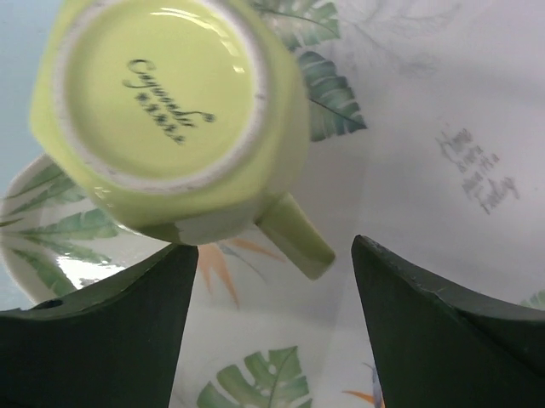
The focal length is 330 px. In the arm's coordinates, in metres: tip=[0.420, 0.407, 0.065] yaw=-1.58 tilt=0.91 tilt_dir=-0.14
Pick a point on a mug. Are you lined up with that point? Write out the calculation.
Mug: at (171, 105)
Where the gripper would land if it went straight down: (263, 236)
Offset right in the image ≈ -0.033 m
Offset up in the image ≈ 0.040 m
Image right, in the arm's axes = (cos(yaw), sin(yaw)) = (cos(-1.58), sin(-1.58)) = (-0.009, -1.000)
Image up, in the arm's axes = (-sin(yaw), cos(yaw)) = (1.000, -0.009)
Move = offset right × image right + offset up × image up = -0.033 × (-0.009, -1.000) + 0.040 × (1.000, -0.009) = (0.040, 0.033) m
Target = tip + move = (0.420, 0.407) + (0.040, 0.033) = (0.460, 0.440) m
Length of the move = √(0.040² + 0.033²) = 0.052 m
Lined up (within 0.02 m)? 0.052 ≥ 0.02, so no
